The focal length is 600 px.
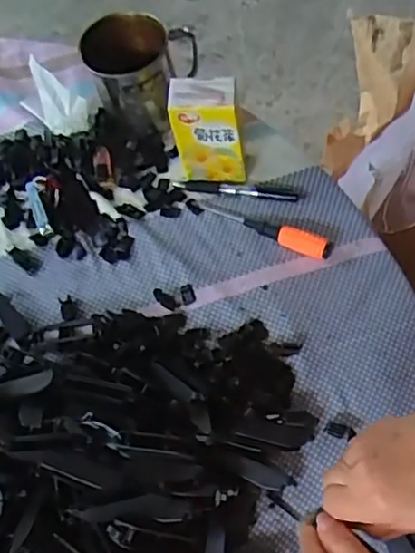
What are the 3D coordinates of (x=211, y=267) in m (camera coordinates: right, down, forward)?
(0.006, -0.006, 0.641)

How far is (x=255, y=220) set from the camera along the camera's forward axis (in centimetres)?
65.3

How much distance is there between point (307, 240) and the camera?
0.623 meters

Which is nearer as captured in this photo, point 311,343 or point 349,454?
point 349,454

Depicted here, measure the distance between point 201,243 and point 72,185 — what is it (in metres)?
0.163

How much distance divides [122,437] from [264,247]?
0.257 m

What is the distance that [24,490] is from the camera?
485 millimetres

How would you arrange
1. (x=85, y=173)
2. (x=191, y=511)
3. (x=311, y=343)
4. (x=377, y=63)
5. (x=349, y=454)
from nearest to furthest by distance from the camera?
(x=349, y=454) < (x=191, y=511) < (x=311, y=343) < (x=85, y=173) < (x=377, y=63)

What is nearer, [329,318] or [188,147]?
[329,318]

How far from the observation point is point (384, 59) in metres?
1.551

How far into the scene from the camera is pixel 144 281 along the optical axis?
645 millimetres

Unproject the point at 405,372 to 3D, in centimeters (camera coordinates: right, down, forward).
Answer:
(19.1, 9.2, 55.0)

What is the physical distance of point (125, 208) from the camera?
69.2 centimetres

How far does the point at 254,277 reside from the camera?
2.052ft

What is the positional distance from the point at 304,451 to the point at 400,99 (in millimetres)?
846

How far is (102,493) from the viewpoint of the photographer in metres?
0.464

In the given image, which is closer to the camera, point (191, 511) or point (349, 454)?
point (349, 454)

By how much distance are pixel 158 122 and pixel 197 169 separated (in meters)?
0.096

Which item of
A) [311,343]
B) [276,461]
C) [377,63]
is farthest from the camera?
[377,63]

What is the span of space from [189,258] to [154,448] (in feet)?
0.744

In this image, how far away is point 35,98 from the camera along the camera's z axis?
791 millimetres

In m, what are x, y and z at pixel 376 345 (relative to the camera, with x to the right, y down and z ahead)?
(0.166, 0.068, 0.568)

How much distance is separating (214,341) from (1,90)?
43.7 centimetres
